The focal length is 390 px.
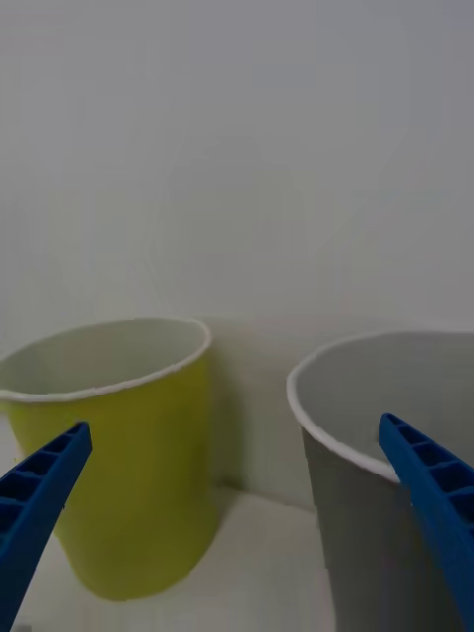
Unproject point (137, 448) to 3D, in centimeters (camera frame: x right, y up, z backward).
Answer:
(-7.9, -10.6, -31.1)

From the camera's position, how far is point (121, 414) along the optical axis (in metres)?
0.293

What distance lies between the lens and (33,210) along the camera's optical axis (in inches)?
20.82

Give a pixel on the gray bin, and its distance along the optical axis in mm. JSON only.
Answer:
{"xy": [384, 473], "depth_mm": 168}

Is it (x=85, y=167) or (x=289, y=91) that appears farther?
(x=85, y=167)

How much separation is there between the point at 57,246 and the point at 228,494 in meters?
0.397

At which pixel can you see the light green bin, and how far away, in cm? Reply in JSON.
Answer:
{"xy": [139, 464], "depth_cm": 31.7}

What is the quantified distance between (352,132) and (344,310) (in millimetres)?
150

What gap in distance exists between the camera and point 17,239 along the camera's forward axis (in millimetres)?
566

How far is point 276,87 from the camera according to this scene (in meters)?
0.327

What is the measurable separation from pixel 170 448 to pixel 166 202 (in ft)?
0.818

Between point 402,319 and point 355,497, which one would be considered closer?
point 355,497

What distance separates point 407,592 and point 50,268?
53.7cm

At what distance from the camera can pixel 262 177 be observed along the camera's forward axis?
355 mm

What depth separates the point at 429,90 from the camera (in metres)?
0.276

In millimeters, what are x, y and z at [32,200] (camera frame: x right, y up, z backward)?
(-277, 158, -523)

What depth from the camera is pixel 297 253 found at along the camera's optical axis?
1.182 ft

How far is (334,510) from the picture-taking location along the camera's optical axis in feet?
0.739

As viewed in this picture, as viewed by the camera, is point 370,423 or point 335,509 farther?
point 370,423
